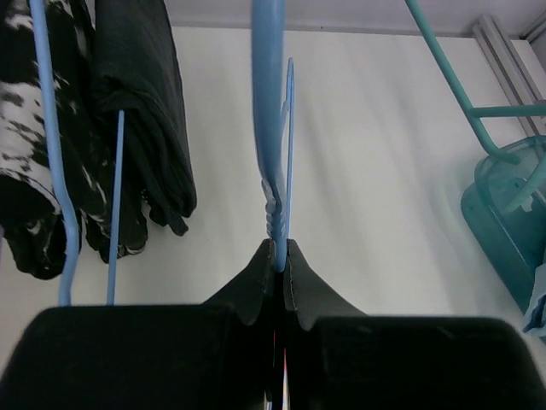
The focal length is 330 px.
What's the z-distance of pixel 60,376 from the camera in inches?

1.2in.

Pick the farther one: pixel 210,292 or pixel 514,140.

Pixel 514,140.

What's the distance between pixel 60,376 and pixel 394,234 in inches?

21.9in.

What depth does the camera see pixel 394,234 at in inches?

21.4in.

